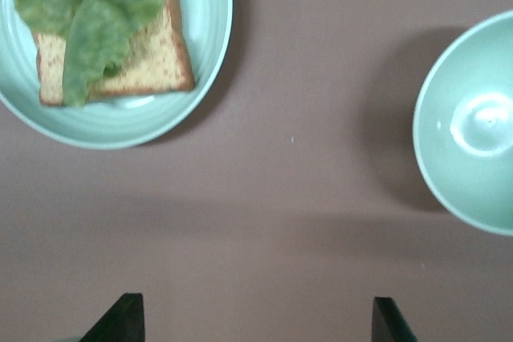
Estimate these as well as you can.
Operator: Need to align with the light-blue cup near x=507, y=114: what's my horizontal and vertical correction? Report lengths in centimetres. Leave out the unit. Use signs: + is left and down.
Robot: -17.0, -9.3
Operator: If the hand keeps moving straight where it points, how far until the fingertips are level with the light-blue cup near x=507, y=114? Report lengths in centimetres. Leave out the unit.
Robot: 11.8
